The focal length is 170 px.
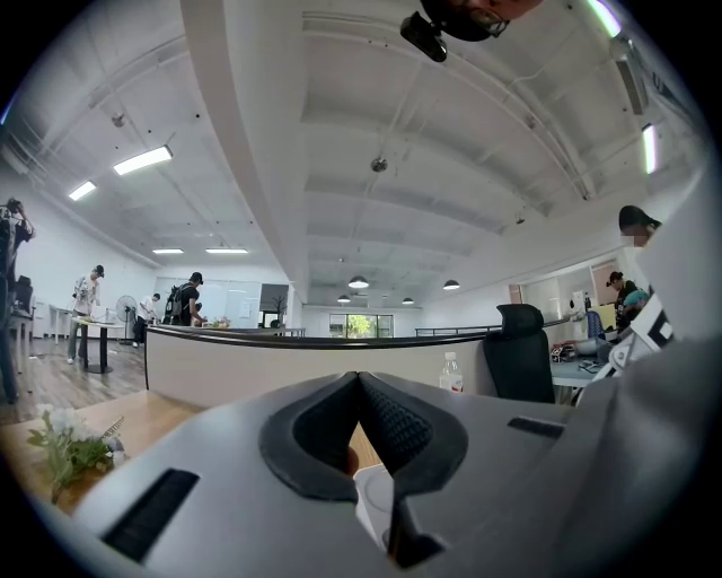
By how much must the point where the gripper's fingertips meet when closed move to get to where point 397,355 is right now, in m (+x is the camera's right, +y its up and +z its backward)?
(0.142, -0.177, -0.473)

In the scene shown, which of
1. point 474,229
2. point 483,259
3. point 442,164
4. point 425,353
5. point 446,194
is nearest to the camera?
point 425,353

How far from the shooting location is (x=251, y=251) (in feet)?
15.13

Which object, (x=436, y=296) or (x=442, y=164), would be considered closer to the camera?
(x=442, y=164)

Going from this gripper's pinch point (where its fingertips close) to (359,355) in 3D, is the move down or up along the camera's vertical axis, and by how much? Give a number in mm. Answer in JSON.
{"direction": "down", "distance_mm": 164}

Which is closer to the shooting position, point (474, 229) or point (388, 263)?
point (474, 229)

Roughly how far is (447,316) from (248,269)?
649.2 cm

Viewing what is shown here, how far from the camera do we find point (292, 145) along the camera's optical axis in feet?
5.29

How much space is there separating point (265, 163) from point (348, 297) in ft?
16.66

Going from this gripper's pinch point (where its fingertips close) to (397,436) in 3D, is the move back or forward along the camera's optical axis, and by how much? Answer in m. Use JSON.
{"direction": "back", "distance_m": 0.044}

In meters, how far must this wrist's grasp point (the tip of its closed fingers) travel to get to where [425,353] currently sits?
0.59

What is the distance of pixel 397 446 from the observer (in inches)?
2.53

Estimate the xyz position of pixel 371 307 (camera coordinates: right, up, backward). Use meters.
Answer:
(0.572, -0.597, -6.169)

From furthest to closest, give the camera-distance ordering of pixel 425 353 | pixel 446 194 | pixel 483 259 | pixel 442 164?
pixel 483 259 > pixel 446 194 > pixel 442 164 > pixel 425 353

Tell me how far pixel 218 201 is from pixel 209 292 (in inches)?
104.43

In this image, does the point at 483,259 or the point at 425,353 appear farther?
the point at 483,259

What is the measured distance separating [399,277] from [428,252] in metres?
1.56

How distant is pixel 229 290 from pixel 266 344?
16.146 ft

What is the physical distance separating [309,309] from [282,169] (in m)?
4.78

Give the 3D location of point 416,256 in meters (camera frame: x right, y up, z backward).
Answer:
(1.947, 1.108, -5.218)

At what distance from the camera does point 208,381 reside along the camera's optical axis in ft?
1.41

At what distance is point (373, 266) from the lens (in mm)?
5701

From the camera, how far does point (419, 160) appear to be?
2264mm

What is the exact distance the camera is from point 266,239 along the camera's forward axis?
200.2cm

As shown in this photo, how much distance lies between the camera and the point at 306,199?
121.75 inches

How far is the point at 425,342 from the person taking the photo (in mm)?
622

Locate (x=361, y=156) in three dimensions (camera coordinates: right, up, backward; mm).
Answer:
(88, 2127, -2267)
